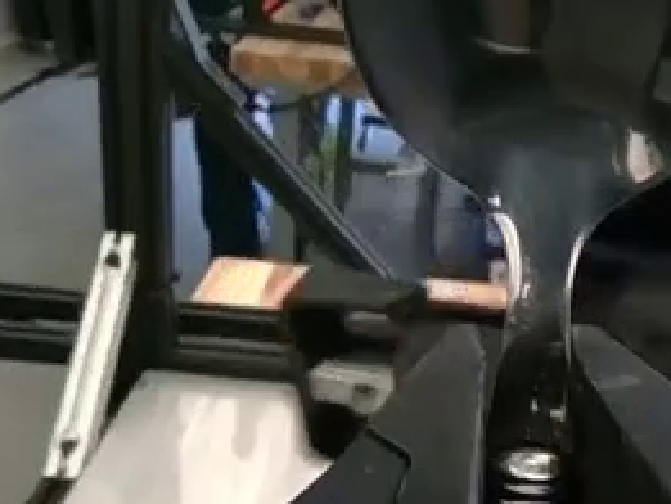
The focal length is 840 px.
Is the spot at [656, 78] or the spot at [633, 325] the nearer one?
It looks like the spot at [656, 78] is nearer.
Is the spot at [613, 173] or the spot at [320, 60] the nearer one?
It looks like the spot at [613, 173] is nearer.
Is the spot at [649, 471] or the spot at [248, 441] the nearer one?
It looks like the spot at [649, 471] is nearer.
